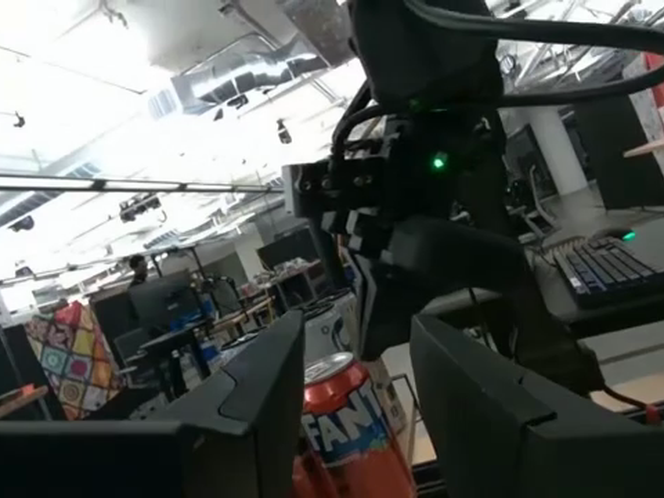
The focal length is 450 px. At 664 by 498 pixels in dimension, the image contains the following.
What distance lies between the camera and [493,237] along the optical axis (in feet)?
0.712

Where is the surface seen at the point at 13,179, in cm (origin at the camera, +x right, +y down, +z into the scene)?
(-211.5, -46.4, 287.9)

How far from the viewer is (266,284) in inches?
198.27

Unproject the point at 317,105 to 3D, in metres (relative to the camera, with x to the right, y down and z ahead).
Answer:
(-0.169, -1.603, 5.024)

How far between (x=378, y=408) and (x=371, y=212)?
15.9cm

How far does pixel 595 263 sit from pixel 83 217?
16.320 ft

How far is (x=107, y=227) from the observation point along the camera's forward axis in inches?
190.15

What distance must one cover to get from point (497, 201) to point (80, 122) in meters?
3.981

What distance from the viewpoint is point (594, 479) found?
4.7 cm

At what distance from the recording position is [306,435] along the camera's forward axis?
335mm

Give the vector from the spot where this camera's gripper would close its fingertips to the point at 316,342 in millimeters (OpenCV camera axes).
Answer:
(-21, 62, 283)

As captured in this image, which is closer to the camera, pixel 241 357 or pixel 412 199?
pixel 241 357

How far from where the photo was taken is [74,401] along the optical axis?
4.649 meters

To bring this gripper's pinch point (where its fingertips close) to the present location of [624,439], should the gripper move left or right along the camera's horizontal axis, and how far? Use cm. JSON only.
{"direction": "right", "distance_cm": 2.1}

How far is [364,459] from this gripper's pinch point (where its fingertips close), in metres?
0.259

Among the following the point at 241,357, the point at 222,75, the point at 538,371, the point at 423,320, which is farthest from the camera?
the point at 222,75

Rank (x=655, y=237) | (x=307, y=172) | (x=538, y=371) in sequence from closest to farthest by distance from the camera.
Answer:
(x=307, y=172) → (x=538, y=371) → (x=655, y=237)

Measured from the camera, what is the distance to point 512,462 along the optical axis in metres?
0.062

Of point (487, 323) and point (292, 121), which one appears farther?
point (292, 121)

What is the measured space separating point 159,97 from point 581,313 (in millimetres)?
3774

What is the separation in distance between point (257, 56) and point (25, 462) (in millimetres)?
4188

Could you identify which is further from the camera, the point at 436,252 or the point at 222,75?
the point at 222,75

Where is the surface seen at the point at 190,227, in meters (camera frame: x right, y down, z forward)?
(-1.631, -0.246, 5.088)

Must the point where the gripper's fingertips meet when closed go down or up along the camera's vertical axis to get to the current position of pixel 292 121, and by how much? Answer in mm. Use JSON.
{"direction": "up", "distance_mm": 1437}

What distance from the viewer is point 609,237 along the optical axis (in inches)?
45.81

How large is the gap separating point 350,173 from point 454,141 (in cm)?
6.7

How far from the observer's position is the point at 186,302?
155.33 inches
